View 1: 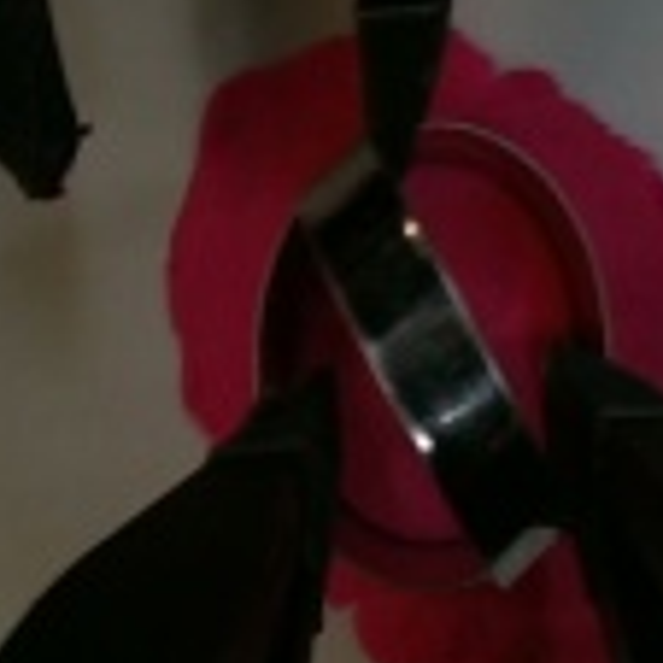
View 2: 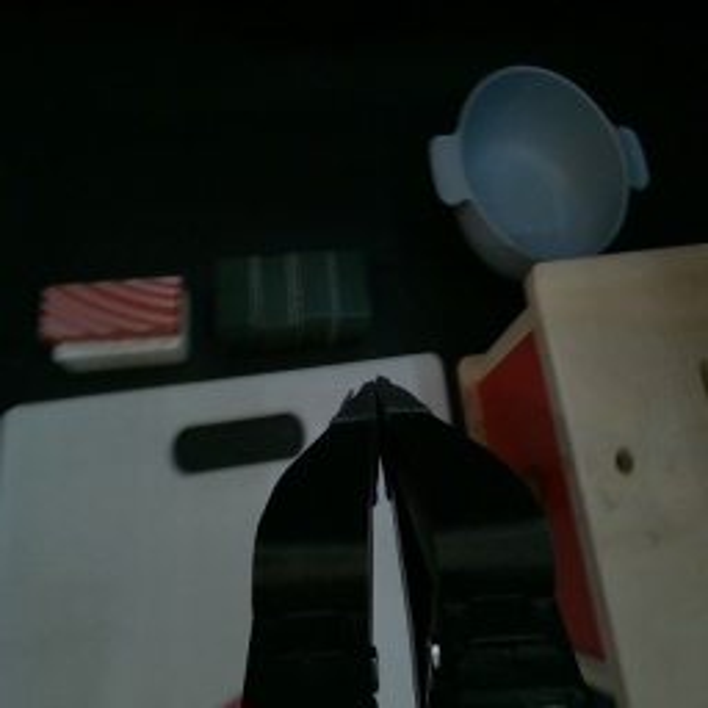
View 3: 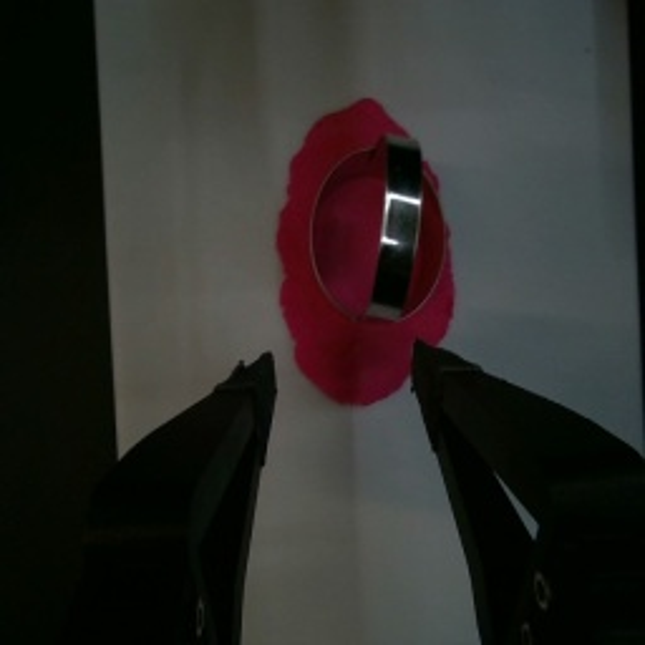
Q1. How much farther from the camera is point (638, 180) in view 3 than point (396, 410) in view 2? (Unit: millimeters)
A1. 100 mm

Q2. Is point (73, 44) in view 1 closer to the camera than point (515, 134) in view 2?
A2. yep

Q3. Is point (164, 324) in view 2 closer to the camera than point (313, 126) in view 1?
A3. nope

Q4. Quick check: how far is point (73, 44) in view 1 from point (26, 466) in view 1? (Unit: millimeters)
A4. 58 mm

